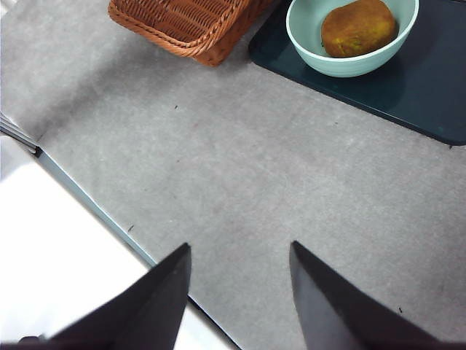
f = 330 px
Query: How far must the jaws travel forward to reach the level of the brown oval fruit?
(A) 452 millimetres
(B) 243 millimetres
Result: (B)
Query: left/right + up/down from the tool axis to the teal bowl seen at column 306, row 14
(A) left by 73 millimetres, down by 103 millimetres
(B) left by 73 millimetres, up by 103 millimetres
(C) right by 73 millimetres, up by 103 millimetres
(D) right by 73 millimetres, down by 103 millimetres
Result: (C)
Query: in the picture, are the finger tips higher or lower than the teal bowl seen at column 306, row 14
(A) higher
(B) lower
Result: (B)
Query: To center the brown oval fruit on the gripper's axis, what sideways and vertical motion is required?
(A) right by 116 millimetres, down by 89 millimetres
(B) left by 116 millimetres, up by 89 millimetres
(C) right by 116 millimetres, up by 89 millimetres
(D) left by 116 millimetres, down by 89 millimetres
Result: (C)
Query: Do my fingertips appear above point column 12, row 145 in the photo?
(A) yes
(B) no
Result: (B)
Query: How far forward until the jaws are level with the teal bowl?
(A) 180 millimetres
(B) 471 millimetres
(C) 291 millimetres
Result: (C)
